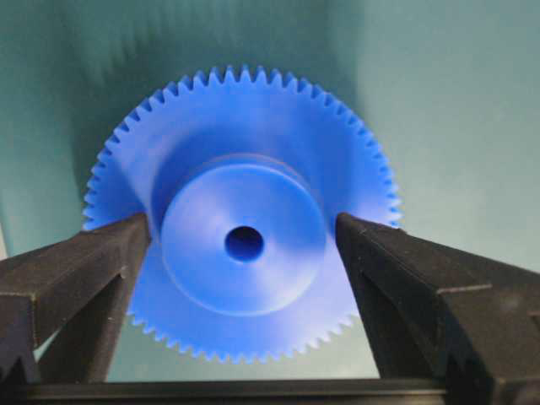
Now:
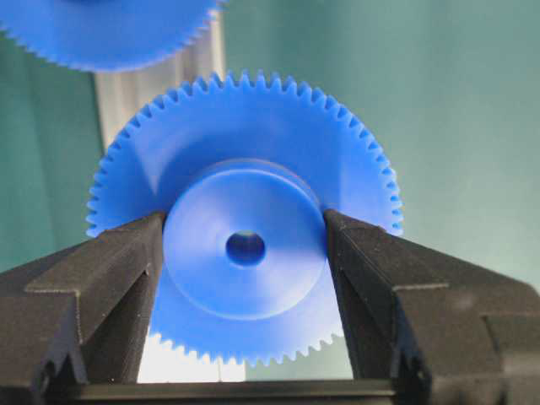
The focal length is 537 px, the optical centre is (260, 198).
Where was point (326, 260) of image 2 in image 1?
moved
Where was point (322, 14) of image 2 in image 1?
out of view
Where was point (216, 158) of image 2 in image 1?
moved
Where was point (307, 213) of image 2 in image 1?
moved
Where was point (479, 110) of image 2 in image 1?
[392, 72]
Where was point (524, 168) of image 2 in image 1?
[465, 166]
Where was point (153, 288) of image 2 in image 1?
moved
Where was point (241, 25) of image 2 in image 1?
out of view
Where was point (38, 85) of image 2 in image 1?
out of view
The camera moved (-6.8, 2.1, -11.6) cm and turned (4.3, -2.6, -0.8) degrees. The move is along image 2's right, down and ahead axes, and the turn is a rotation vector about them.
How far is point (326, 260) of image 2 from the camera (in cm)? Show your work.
Same point in image 1: it moved, so can't triangulate
Depth by eye ≈ 16.0 cm
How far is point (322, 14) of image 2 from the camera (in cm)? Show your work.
Same point in image 1: out of view, so can't triangulate
Depth by eye ≈ 27.9 cm
